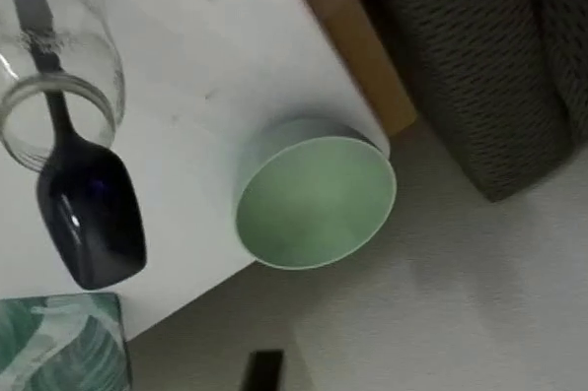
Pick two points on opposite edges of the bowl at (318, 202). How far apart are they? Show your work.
Real span ≈ 14.9 cm
Edge pixels: (314, 268), (317, 114)
Span in pixels = √((317 − 314)² + (268 − 114)²) = 154 px
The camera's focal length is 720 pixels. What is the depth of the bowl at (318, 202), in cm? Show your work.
Depth = focal length × real span / span in pixels = 720 × 14.9 / 154 = 69.7 cm
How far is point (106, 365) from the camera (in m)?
0.687
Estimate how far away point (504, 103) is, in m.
0.774
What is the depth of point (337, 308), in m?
1.014
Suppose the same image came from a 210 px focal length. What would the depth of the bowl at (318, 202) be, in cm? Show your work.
Depth = focal length × real span / span in pixels = 210 × 14.9 / 154 = 20.3 cm
